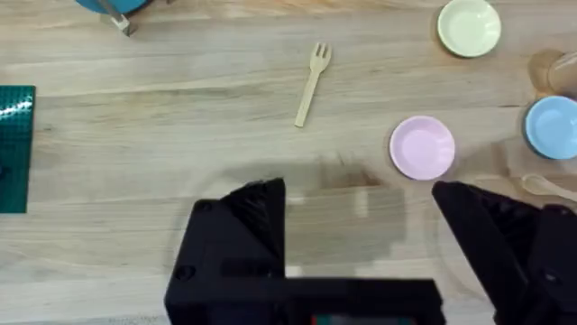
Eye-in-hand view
The picture puts the pink plate seen at 423,146 at a depth of 40.5 cm.
In reality, the pink plate seen at 423,146 is 8.2 cm wide.
